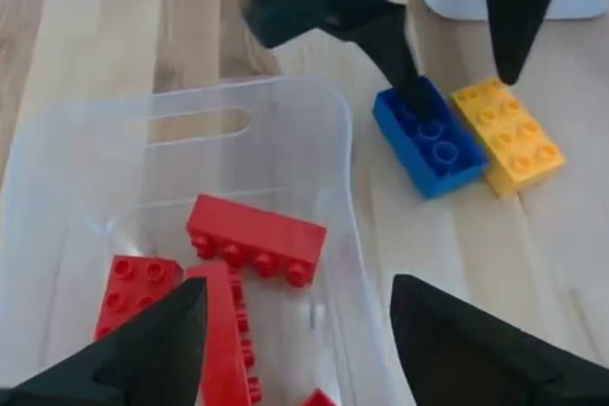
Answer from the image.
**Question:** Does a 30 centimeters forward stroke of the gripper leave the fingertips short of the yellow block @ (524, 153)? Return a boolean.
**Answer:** False

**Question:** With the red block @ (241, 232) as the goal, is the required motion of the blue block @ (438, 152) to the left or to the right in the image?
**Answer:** Left.

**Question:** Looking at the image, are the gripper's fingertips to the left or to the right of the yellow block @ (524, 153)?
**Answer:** Left.

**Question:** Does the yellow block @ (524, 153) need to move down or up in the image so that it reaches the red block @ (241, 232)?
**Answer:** Down.

